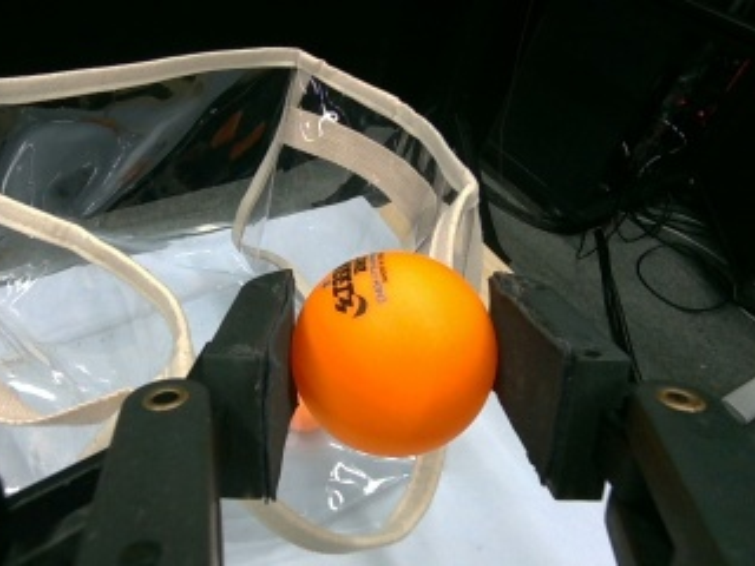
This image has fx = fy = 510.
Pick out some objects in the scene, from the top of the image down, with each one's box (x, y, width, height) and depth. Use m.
1. black cable: [486, 191, 125, 45], 1.574 m
2. black cable: [595, 229, 47, 153], 1.320 m

